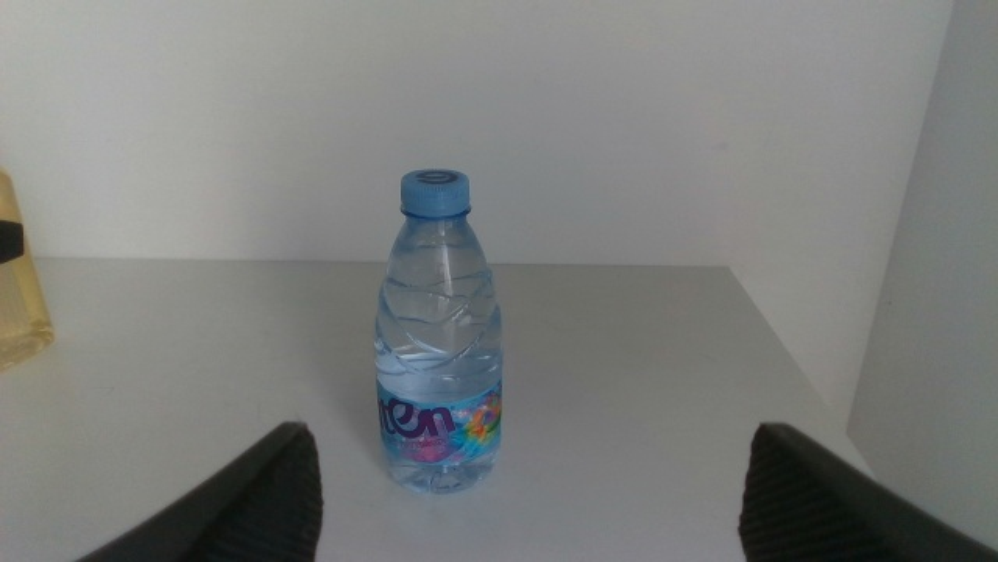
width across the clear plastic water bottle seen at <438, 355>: 6.2 cm
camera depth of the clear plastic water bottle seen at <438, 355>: 33.7 cm
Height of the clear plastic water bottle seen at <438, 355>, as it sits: 16.6 cm
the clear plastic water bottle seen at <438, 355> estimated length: 16.6 cm
